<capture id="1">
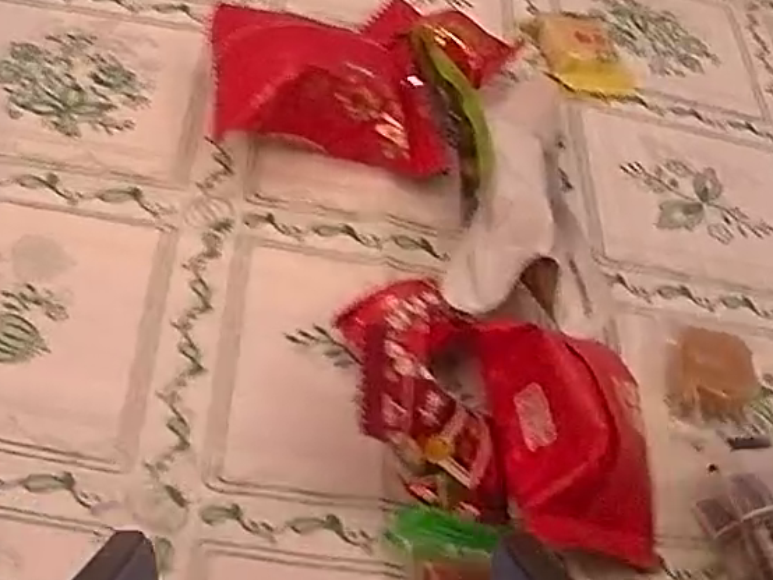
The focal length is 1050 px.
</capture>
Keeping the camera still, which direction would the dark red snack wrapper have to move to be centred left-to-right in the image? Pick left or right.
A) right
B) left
B
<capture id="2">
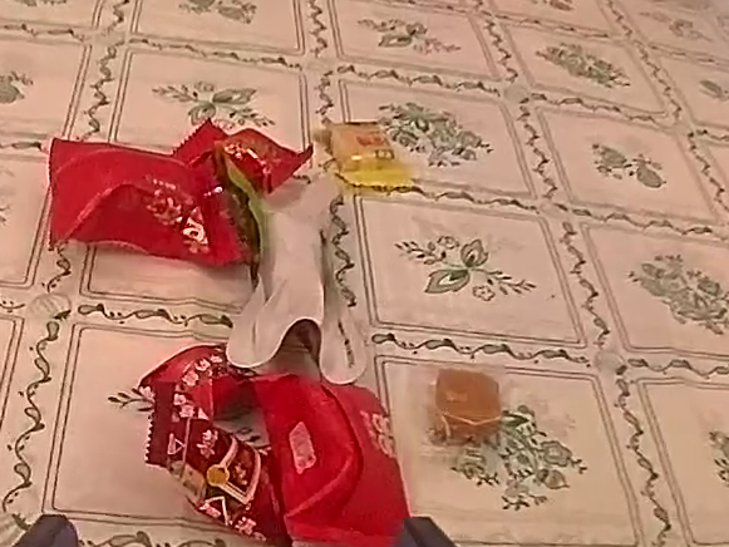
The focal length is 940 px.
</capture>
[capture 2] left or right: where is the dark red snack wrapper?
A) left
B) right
A
